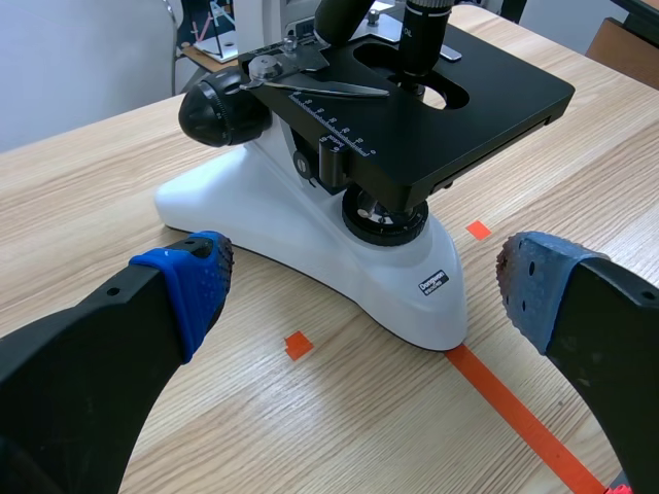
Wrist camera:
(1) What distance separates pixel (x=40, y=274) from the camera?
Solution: 14.1 inches
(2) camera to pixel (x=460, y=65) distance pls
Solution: 9.3 inches
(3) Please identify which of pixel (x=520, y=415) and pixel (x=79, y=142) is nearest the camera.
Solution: Pixel (x=520, y=415)
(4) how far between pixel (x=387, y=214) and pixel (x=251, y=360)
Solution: 6.1 inches
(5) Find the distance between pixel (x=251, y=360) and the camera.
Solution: 12.5 inches
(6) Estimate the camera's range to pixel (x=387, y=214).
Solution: 11.5 inches
